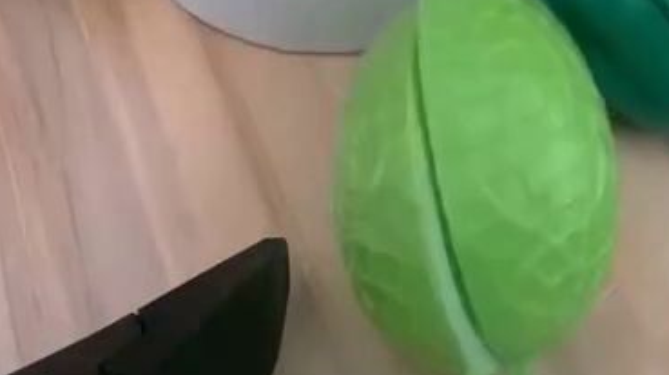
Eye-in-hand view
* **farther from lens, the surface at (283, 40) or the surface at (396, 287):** surface at (283, 40)
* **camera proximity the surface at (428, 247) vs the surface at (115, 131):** surface at (428, 247)
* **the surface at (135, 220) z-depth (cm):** 12.8
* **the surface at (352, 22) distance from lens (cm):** 13.9
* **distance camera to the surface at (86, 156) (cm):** 13.5
